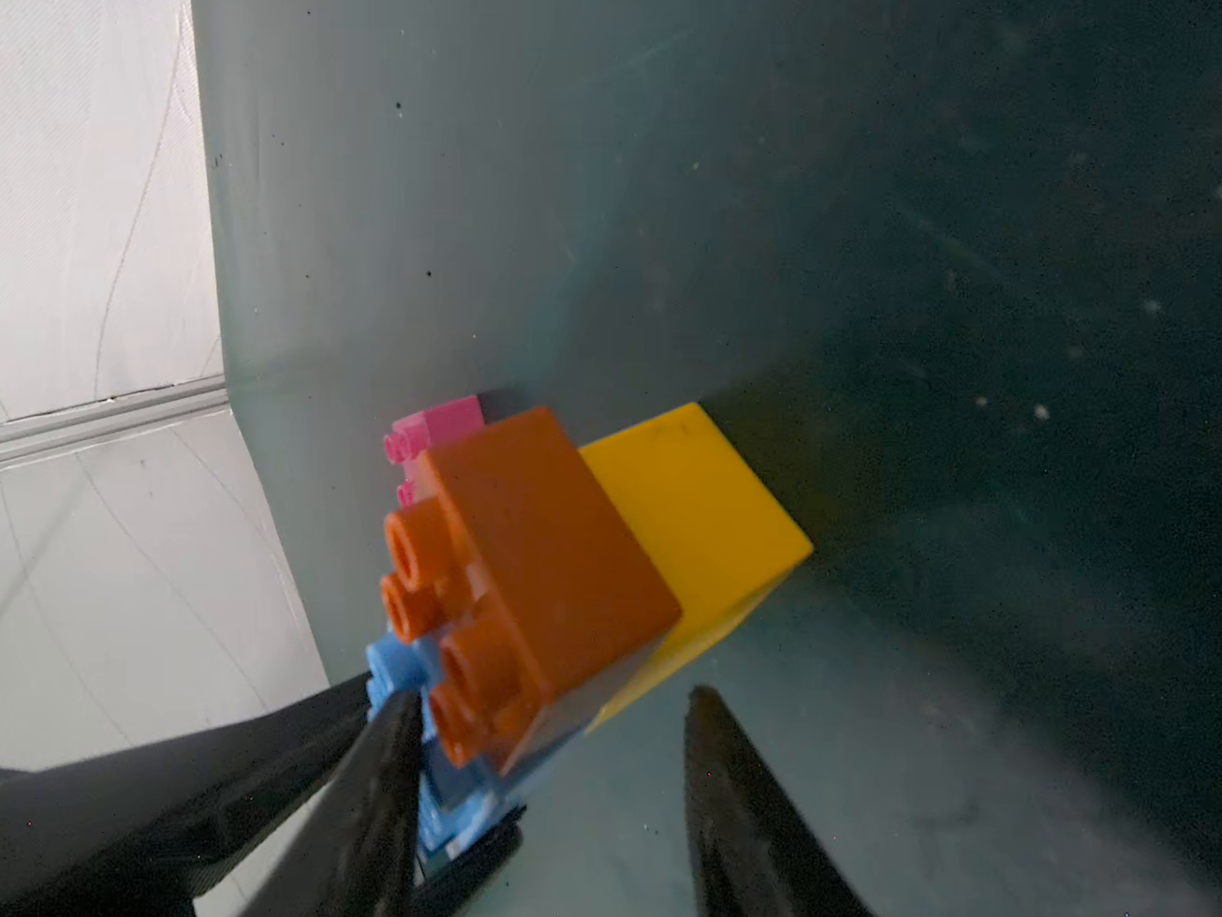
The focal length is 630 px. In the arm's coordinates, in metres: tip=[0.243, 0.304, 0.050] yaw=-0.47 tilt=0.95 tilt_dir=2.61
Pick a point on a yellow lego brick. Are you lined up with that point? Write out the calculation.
Yellow lego brick: at (720, 539)
Spot straight below the gripper: (540, 731)
Offset right in the image ≈ 0.004 m
Offset up in the image ≈ 0.021 m
Image right, in the arm's axes = (cos(yaw), sin(yaw)) = (cos(-0.47), sin(-0.47)) = (0.892, -0.453)
Image up, in the arm's axes = (-sin(yaw), cos(yaw)) = (0.453, 0.892)
Move = offset right * image right + offset up * image up = 0.004 * (0.892, -0.453) + 0.021 * (0.453, 0.892) = (0.013, 0.017) m
Target = tip + move = (0.243, 0.304) + (0.013, 0.017) = (0.256, 0.321) m
Length of the move = sqrt(0.013^2 + 0.017^2) = 0.021 m
Lined up (within 0.02 m)? 0.021 >= 0.02, so no
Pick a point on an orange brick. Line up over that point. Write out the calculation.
Orange brick: at (526, 570)
Spot straight below the gripper: (540, 731)
Offset right in the image ≈ 0.001 m
Offset up in the image ≈ 0.031 m
Image right, in the arm's axes = (cos(yaw), sin(yaw)) = (cos(-0.47), sin(-0.47)) = (0.892, -0.453)
Image up, in the arm's axes = (-sin(yaw), cos(yaw)) = (0.453, 0.892)
Move = offset right * image right + offset up * image up = 0.001 * (0.892, -0.453) + 0.031 * (0.453, 0.892) = (0.015, 0.027) m
Target = tip + move = (0.243, 0.304) + (0.015, 0.027) = (0.258, 0.331) m
Length of the move = sqrt(0.015^2 + 0.027^2) = 0.031 m
Lined up before the move (within 0.02 m)? 0.031 >= 0.02, so no
